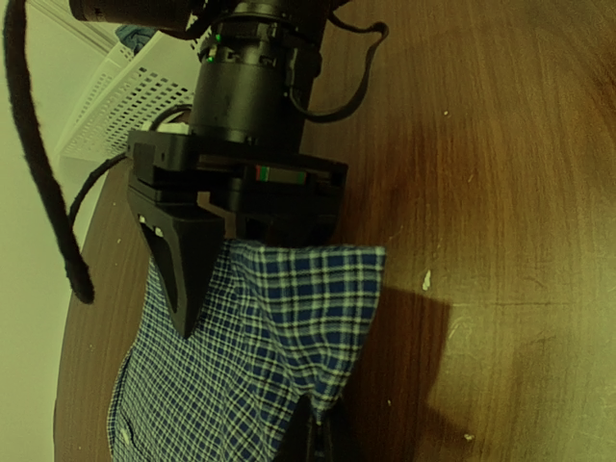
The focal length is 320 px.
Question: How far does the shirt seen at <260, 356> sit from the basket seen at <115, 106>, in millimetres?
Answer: 342

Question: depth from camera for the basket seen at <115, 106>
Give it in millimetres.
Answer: 306

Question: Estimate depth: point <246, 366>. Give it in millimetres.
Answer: 135

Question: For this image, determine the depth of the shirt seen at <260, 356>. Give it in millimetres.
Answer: 131

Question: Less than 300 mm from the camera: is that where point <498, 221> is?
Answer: Yes.

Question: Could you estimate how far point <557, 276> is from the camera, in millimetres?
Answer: 115

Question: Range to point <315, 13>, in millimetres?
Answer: 120

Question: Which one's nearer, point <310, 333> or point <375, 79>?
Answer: point <310, 333>

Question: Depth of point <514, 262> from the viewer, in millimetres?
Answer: 129

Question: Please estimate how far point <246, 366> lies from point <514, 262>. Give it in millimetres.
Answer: 130

